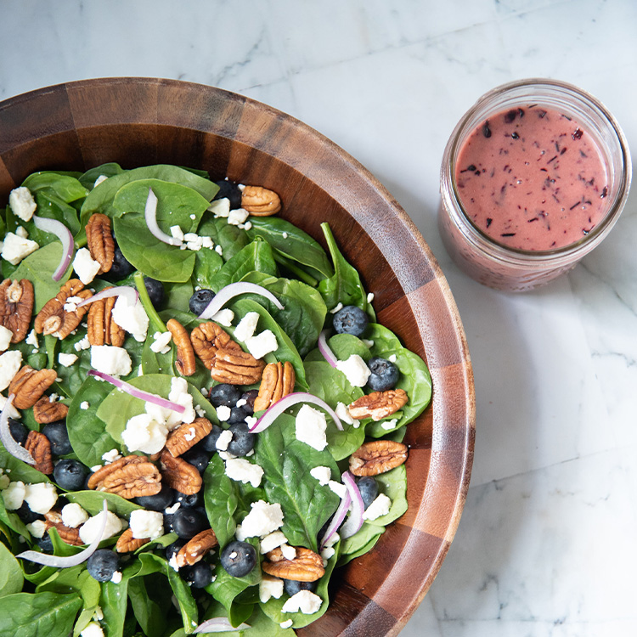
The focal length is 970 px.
The depth at the spot at (331, 11) is 45.2 cm.
In this image, the depth of the blueberry near (157, 499) is roughly 36.6 cm.
Straight-line distance, the blueberry near (157, 499) to the crumbled feta cheese near (144, 434): 2.6 cm.
Relative to the camera, the pink salad dressing near (532, 179) sits at a depth of 41.0 cm.
The photo places the sliced red onion near (138, 391) at a depth of 36.9 cm.
The distance from the camera to the crumbled feta cheese near (144, 434) is 36.0 cm.
